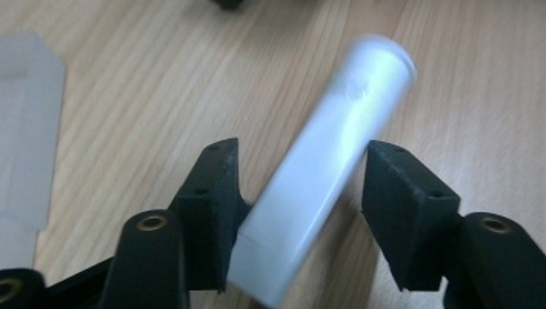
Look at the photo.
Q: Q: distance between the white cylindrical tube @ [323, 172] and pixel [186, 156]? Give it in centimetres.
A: 5.2
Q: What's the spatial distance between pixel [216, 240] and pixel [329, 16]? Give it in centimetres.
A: 12.0
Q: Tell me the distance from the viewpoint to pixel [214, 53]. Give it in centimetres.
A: 14.4
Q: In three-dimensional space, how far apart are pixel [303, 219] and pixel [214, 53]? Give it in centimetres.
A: 8.6
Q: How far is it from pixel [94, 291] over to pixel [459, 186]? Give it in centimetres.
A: 11.2
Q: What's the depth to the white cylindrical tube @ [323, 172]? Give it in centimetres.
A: 10.0
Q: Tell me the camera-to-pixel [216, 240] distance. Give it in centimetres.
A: 7.1
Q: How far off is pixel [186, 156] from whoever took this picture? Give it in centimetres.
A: 12.3
